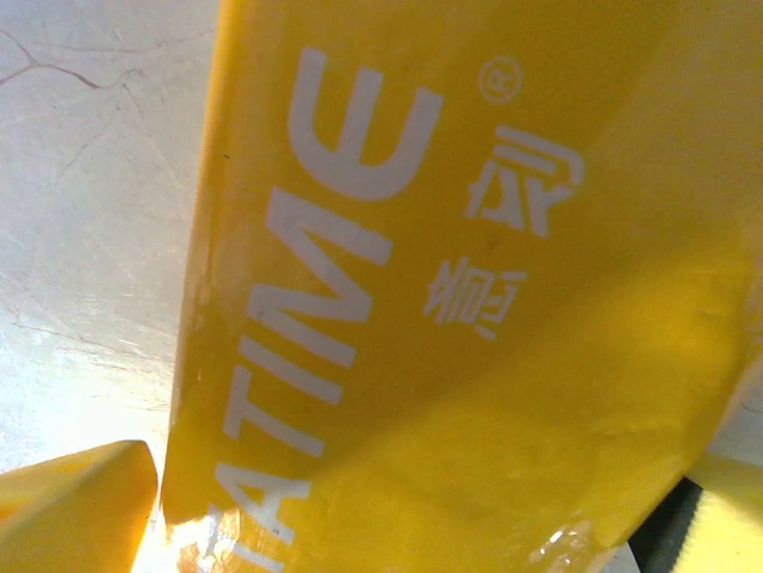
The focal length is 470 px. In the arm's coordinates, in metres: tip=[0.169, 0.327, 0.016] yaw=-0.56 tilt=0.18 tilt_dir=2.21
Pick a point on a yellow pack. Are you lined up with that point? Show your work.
Yellow pack: pixel (470, 328)
Going straight down, the gripper lands at: (383, 464)
Gap right in the image ≈ 0.015 m
Gap up in the image ≈ 0.038 m
Image right, in the arm's axes = (cos(yaw), sin(yaw)) = (cos(-0.56), sin(-0.56)) = (0.847, -0.531)
Image up, in the arm's axes = (-sin(yaw), cos(yaw)) = (0.531, 0.847)
Move = gap right × image right + gap up × image up = 0.015 × (0.847, -0.531) + 0.038 × (0.531, 0.847) = (0.033, 0.024) m
New position = tip + move = (0.169, 0.327) + (0.033, 0.024) = (0.202, 0.351) m
Distance to move = √(0.033² + 0.024²) = 0.041 m
Lined up (within 0.02 m)? 0.041 ≥ 0.02, so no
